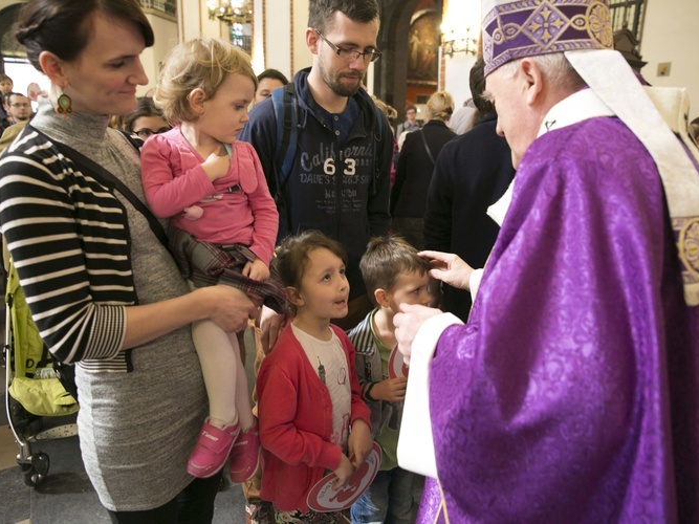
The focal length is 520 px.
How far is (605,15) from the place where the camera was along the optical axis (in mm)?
1170

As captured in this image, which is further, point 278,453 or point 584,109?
point 278,453

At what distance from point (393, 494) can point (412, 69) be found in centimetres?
1687

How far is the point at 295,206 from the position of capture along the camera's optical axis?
2.24m

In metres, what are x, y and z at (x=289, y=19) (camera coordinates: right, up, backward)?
(-1.14, 4.64, -9.91)

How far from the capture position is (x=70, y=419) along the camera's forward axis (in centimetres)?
325

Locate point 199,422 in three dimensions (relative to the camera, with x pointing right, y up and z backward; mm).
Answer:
(-395, -424, -1371)

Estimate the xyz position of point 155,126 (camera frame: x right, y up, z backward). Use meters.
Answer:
(-1.16, 0.81, -3.11)

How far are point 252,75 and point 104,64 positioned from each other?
1.76 ft

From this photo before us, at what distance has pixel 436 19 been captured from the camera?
1696 centimetres

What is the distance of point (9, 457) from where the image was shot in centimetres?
289

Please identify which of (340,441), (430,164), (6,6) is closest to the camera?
(340,441)

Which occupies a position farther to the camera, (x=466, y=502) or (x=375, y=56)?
(x=375, y=56)

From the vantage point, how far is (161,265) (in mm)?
1254

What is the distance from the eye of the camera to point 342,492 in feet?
5.60

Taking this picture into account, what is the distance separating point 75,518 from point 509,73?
8.52ft

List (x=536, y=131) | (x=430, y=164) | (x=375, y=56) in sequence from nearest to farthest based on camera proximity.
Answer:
(x=536, y=131), (x=375, y=56), (x=430, y=164)

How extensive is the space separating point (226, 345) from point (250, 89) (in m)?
0.76

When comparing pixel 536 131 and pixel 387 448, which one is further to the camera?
pixel 387 448

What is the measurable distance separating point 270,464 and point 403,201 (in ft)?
7.94

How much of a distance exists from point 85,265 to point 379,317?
1.18 metres

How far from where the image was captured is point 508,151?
219 cm

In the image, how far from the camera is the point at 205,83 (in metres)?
1.45
